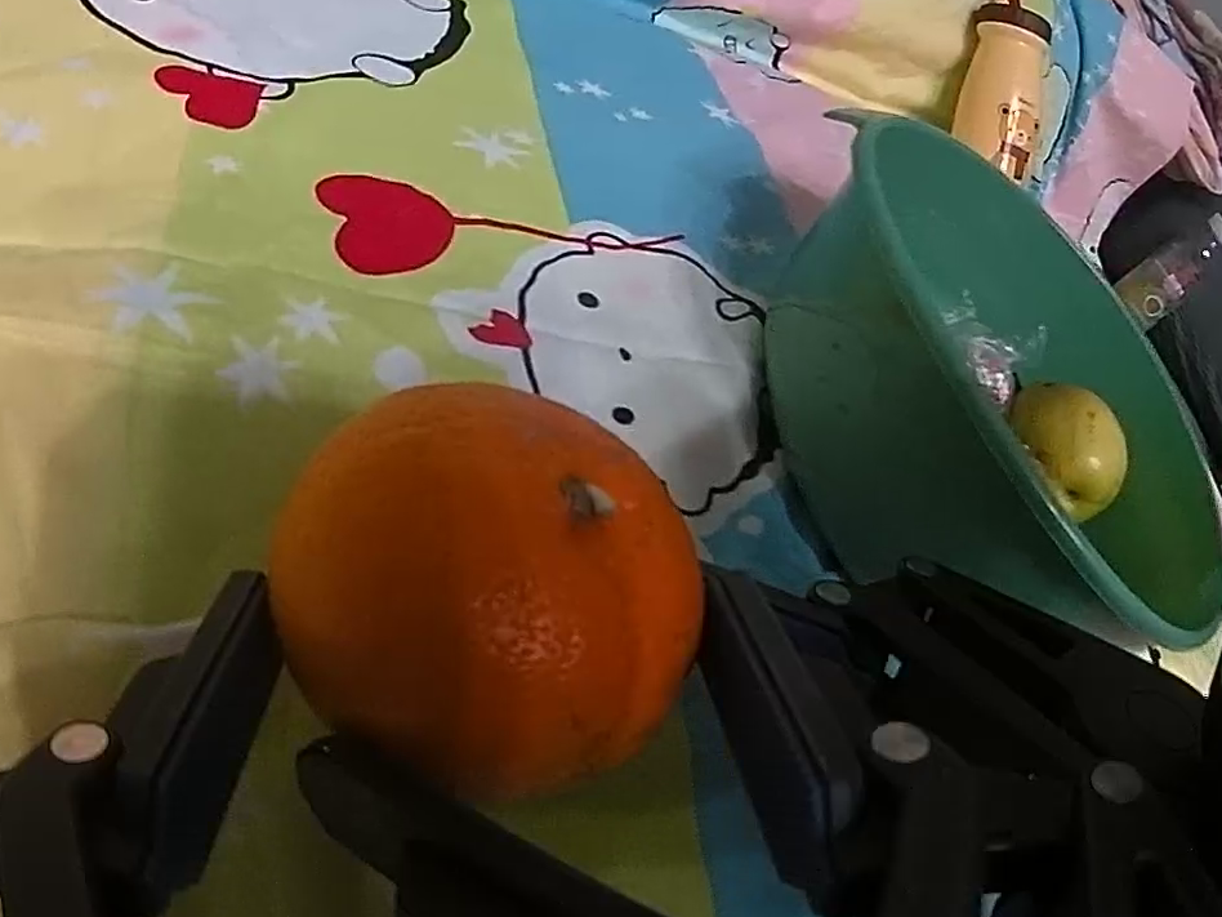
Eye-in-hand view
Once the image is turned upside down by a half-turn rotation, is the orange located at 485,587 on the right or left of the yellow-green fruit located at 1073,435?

right

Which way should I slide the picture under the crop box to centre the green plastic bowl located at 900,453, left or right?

left

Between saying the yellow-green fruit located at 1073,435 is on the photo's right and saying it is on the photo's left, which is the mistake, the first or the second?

the second

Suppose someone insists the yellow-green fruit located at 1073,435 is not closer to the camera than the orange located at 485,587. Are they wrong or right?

right

